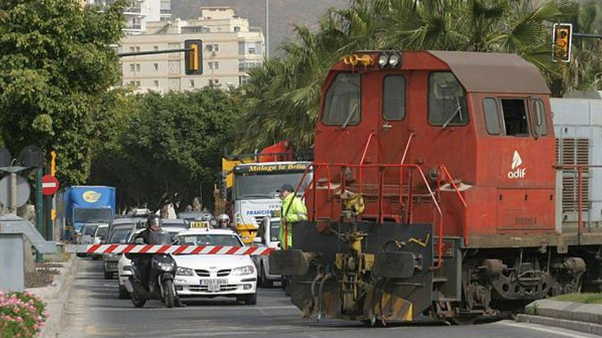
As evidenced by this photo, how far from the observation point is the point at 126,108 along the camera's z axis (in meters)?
43.4

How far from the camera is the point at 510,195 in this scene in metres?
18.6

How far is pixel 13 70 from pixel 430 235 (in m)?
17.8

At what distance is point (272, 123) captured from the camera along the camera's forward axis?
4951 centimetres

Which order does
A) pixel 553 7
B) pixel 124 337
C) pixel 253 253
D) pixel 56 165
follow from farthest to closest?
pixel 56 165 → pixel 553 7 → pixel 253 253 → pixel 124 337

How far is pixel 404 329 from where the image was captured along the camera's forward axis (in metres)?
18.1

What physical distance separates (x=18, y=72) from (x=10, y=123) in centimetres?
219

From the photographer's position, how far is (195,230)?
27.5 meters

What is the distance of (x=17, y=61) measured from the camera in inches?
1287

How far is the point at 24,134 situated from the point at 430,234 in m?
19.0

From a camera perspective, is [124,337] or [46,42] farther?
[46,42]

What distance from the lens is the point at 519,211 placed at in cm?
1877

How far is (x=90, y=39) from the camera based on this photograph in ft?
111

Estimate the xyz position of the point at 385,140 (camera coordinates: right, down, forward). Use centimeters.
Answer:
(122, -41, 1893)

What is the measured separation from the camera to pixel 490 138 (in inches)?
713

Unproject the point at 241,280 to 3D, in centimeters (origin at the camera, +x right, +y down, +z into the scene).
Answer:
(-111, 210, 2458)

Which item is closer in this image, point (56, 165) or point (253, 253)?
point (253, 253)

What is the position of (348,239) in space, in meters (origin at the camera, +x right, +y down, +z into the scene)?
(0.65, 0.98, 18.06)

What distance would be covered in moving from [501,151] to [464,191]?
33.4 inches

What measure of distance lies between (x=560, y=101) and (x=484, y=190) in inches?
113

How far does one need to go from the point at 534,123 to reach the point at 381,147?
7.27 feet

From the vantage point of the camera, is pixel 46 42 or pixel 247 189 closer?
pixel 46 42

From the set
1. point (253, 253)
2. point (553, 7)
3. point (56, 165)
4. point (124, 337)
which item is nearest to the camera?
point (124, 337)
